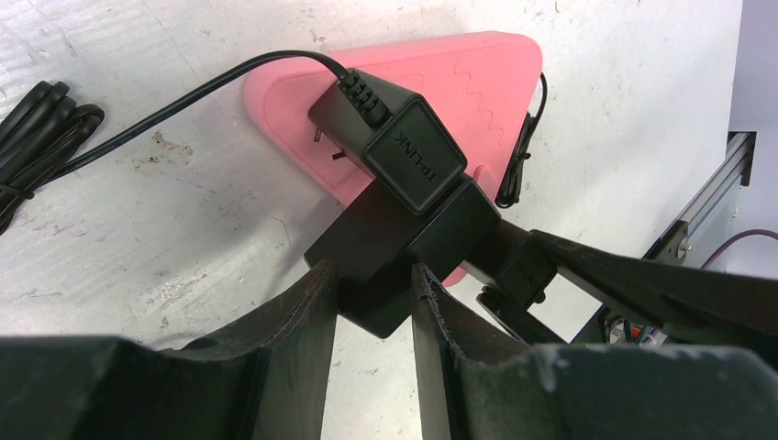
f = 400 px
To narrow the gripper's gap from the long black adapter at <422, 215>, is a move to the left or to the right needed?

right

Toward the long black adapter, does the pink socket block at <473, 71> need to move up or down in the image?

down

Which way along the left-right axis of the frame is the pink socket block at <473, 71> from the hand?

right

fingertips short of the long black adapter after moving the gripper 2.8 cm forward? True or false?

false

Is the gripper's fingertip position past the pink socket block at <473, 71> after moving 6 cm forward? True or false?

false

